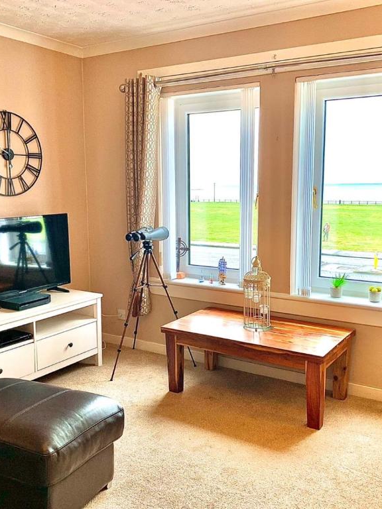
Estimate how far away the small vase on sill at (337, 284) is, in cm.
344.1
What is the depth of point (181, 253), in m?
4.180
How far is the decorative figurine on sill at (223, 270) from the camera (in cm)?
394.9
